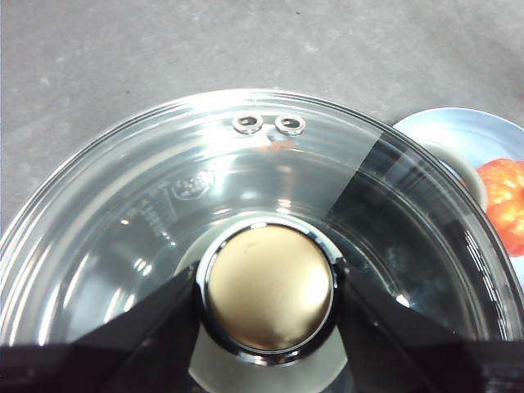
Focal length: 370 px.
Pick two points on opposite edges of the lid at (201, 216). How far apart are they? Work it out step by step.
Physical span ~ 20.2 cm
Edges: (16, 219), (482, 213)
Span in the image = sqrt((482 - 16)**2 + (219 - 213)**2) = 466 px
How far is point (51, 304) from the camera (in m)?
0.157
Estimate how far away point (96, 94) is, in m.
0.395
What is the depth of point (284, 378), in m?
0.122
